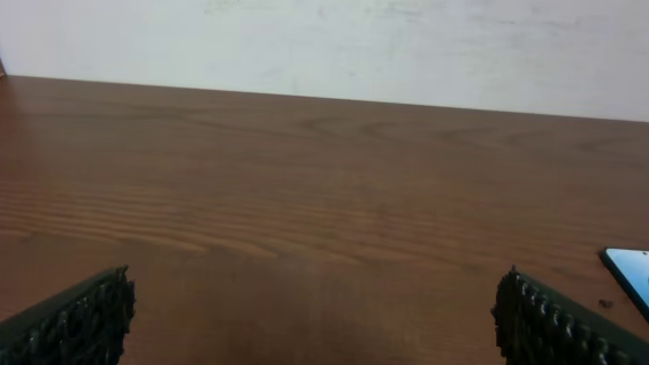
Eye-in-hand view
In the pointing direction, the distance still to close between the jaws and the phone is 6.8 inches.
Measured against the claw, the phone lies right.
